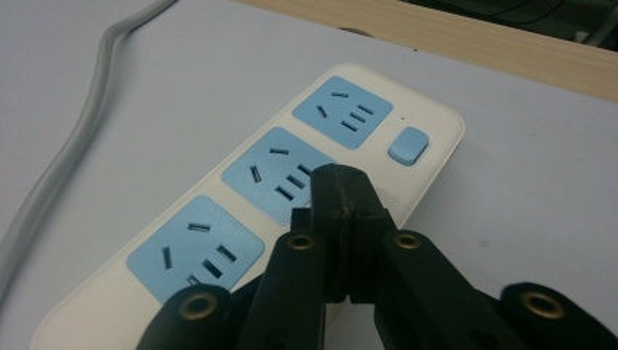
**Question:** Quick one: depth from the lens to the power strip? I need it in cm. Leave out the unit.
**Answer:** 10.7

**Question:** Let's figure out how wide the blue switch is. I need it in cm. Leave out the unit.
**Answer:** 1.2

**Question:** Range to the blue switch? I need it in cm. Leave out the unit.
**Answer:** 12.8

